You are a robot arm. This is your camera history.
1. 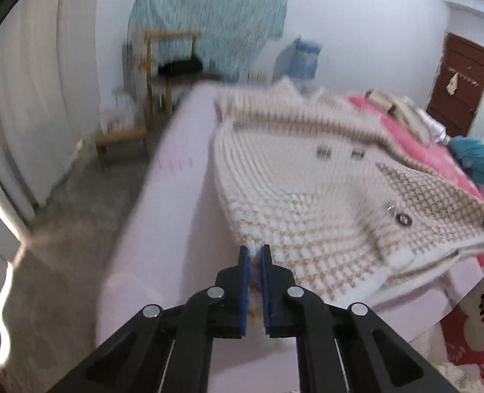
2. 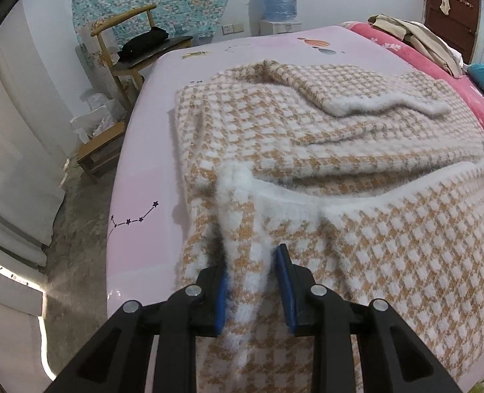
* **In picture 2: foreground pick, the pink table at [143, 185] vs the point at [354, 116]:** the point at [354, 116]
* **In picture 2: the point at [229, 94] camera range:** 18 cm
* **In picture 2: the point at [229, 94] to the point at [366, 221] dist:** 16 cm
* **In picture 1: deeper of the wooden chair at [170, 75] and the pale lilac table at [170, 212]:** the wooden chair
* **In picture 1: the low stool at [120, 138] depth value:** 92 cm
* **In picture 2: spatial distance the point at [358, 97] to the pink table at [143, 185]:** 22 cm
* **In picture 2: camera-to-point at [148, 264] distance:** 14 cm
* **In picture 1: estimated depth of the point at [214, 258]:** 19 cm
